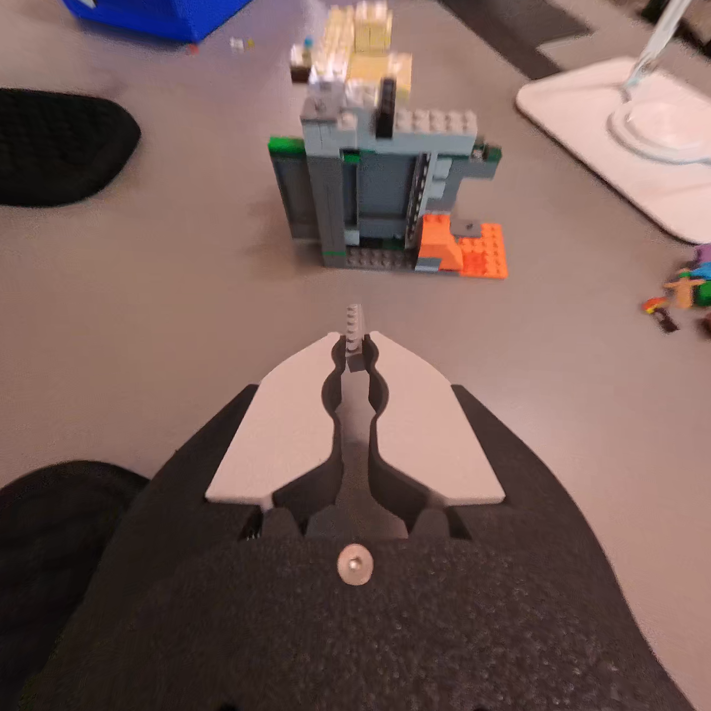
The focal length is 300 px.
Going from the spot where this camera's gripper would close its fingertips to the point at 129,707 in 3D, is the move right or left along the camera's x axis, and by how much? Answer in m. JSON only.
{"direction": "left", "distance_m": 0.028}

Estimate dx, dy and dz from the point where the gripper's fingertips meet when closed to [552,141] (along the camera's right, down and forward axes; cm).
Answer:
(17.8, -18.6, 12.6)

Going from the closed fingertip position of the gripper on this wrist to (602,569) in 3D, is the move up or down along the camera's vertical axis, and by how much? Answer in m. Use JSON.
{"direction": "down", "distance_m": 0.046}

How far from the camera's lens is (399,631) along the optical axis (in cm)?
4.3

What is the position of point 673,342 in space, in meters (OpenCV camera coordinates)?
(0.201, -0.008, 0.189)

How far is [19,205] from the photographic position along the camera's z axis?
240mm

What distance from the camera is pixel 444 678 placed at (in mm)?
39

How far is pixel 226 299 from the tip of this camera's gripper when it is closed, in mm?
111

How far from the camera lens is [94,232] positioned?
0.229 meters

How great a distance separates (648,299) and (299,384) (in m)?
0.237

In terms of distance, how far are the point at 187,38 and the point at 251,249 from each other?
329mm

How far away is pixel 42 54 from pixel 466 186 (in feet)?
1.625

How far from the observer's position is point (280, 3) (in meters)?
0.387

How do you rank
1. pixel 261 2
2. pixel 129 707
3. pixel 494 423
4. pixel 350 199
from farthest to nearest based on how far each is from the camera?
pixel 261 2 → pixel 350 199 → pixel 494 423 → pixel 129 707

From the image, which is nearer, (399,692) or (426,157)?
(399,692)

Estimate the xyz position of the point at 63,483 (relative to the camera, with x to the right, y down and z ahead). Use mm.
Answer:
(-139, 61, 142)

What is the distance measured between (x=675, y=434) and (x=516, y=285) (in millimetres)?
121

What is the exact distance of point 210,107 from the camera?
29.5 cm

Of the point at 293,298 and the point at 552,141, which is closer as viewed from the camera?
the point at 293,298

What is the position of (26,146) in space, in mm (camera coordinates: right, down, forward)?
(-265, -168, 240)

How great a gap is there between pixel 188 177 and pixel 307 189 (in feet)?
0.480

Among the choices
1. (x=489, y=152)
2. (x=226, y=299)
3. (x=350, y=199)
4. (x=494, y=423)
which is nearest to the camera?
(x=494, y=423)

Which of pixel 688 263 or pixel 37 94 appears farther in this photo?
pixel 37 94

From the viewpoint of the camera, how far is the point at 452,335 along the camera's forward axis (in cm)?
19.2

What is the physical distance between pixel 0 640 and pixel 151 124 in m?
0.374

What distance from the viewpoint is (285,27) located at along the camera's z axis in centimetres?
35.9

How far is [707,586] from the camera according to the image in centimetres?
13.8
